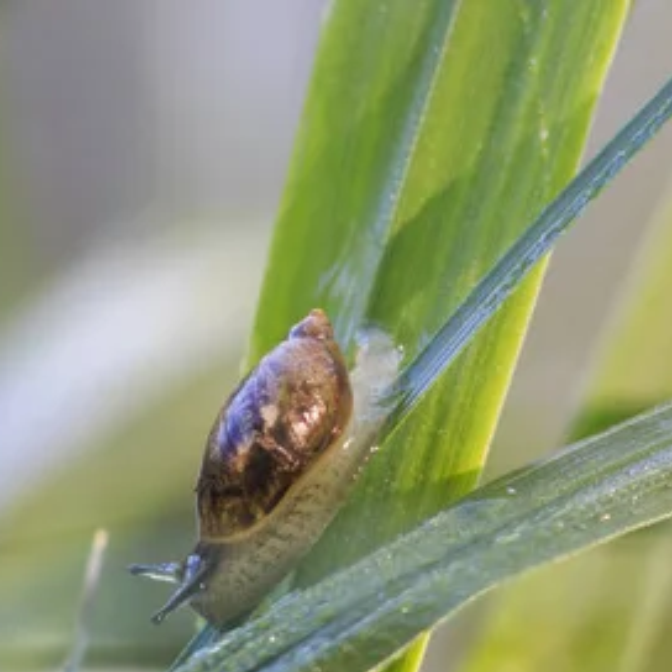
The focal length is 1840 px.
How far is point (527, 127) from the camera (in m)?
0.072
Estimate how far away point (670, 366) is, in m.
0.092
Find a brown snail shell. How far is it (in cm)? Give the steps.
Pixel: (273, 473)
Opposite edges: (203, 616), (329, 319)
Size in the image = sqrt((329 - 203)^2 + (616 - 319)^2) = 323 px
True size: about 1.4 cm
Depth = focal length * true size / size in the image = 1840 * 1.4 / 323 = 8.0 cm
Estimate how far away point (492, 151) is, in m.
0.072
